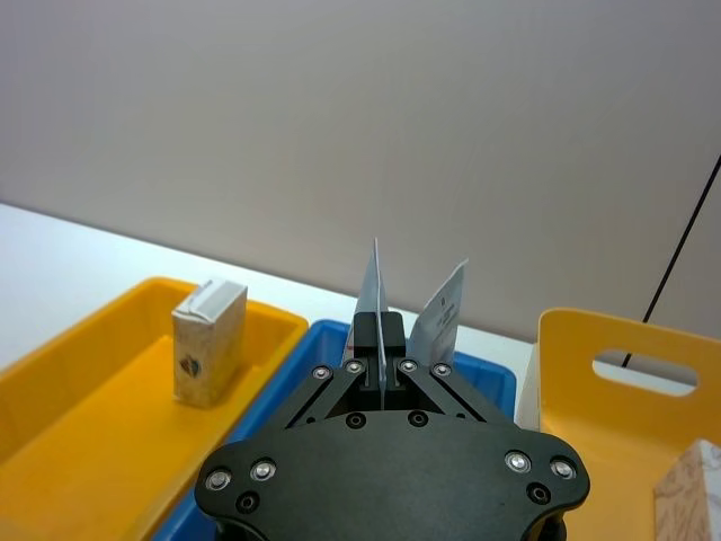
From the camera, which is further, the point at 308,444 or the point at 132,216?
the point at 132,216

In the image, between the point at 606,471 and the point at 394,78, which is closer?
the point at 606,471

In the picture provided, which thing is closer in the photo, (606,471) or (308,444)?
(308,444)

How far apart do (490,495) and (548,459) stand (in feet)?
0.064

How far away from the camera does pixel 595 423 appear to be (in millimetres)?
398

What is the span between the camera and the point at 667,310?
45.9 cm

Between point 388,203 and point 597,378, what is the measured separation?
0.881 ft

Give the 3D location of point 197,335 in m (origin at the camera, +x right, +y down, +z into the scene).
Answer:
(-0.121, 0.049, 0.324)

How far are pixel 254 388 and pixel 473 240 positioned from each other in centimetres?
28.9

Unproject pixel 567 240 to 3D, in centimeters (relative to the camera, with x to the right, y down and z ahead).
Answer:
(21.2, -2.9, 45.6)

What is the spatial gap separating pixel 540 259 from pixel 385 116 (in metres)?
0.223

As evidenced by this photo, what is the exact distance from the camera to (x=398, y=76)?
1.420 ft

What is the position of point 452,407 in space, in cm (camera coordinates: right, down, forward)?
(2.8, 4.4, 14.0)

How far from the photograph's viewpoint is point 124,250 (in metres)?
0.587

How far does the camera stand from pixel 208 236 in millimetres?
591

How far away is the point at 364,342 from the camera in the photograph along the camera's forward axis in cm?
16.5

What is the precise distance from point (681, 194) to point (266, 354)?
1.347 ft

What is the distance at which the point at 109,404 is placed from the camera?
1.181 feet

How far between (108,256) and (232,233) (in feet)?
0.537

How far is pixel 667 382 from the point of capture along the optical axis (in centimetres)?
48.4

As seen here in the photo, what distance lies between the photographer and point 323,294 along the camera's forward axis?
21.88 inches

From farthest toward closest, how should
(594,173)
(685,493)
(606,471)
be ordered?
(594,173), (606,471), (685,493)

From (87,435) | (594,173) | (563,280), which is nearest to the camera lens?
(87,435)
